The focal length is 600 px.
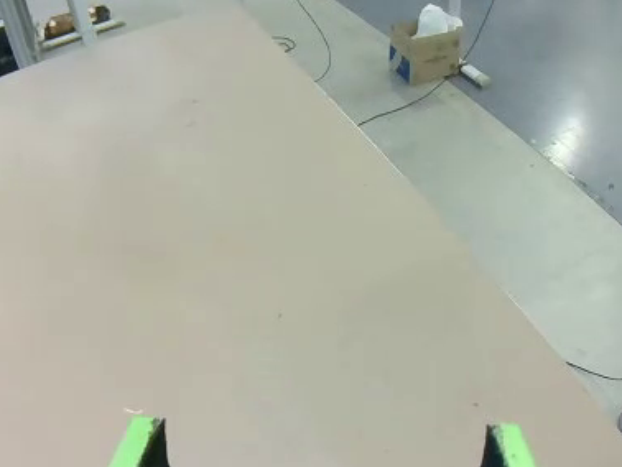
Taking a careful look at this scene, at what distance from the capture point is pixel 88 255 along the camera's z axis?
63.0 cm

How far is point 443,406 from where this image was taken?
1.557 ft

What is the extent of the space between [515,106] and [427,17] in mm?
622

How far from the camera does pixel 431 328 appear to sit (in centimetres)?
53.4

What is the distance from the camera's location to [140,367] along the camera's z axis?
1.711ft

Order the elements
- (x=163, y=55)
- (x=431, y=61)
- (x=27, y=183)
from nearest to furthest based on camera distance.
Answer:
(x=27, y=183), (x=163, y=55), (x=431, y=61)

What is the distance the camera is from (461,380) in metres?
0.491

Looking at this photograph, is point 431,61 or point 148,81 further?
point 431,61

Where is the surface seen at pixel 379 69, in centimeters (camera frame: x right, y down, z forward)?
(32.9, -78.1, 272.1)

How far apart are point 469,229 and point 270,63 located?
119.5 cm

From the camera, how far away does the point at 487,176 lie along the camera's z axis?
211.1 cm

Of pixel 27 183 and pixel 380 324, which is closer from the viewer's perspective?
pixel 380 324

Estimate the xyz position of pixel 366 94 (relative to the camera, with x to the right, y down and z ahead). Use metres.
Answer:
(0.248, -0.619, 2.564)

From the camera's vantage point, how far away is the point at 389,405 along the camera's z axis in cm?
48.0

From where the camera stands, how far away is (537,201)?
2000 mm

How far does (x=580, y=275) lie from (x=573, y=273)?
0.074 ft

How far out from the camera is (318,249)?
2.022 feet

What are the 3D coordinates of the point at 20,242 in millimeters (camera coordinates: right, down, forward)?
(-353, 10, 655)

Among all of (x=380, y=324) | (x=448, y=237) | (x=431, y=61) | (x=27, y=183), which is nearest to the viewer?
(x=380, y=324)

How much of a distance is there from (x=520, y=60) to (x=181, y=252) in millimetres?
2596

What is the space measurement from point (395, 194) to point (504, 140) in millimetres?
1771

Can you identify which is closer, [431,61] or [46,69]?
[46,69]

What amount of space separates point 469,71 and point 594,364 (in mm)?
1607
